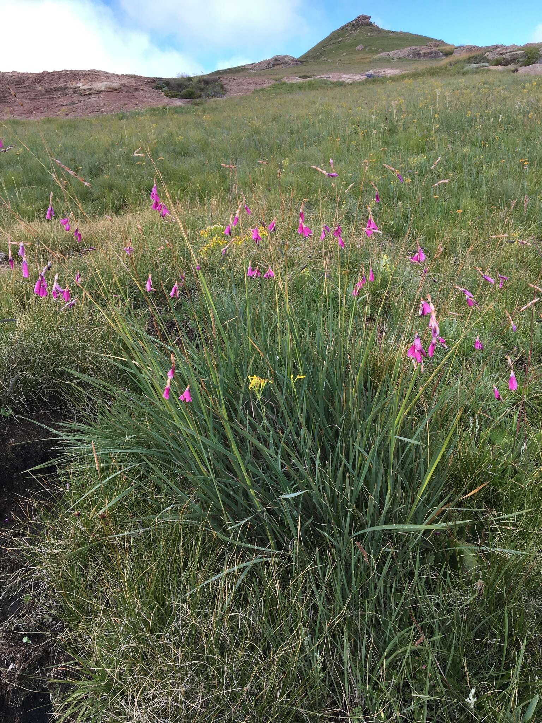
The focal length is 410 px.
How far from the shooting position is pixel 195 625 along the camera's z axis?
122 centimetres

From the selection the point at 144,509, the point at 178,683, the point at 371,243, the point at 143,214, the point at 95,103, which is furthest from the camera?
the point at 95,103

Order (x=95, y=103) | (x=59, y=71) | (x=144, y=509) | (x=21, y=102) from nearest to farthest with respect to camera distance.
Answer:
(x=144, y=509)
(x=21, y=102)
(x=95, y=103)
(x=59, y=71)

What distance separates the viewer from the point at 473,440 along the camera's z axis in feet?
5.19

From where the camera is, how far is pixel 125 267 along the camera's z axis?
186cm

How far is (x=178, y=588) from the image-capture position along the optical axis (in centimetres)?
135

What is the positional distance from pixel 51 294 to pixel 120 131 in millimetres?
11542

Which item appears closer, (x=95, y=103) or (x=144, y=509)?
(x=144, y=509)

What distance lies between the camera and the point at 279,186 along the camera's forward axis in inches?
203

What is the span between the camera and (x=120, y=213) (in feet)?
17.4

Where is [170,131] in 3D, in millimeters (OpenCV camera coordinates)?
(-2702, -6187, 11023)

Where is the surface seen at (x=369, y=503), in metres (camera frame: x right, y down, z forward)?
(0.31, 0.44, 1.28)

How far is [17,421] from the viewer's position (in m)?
2.18

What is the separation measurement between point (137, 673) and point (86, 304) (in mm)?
2308

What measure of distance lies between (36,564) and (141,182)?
269 inches

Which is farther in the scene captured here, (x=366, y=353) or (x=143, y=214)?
(x=143, y=214)

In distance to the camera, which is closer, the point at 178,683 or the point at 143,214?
the point at 178,683

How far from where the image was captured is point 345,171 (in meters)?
5.68

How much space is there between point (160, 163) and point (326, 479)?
7716 millimetres

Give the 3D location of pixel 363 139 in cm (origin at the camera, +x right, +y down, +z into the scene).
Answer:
(166, -400, 737)

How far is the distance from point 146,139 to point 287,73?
41784 millimetres

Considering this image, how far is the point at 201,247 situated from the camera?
3383mm

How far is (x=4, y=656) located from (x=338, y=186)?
17.3 ft
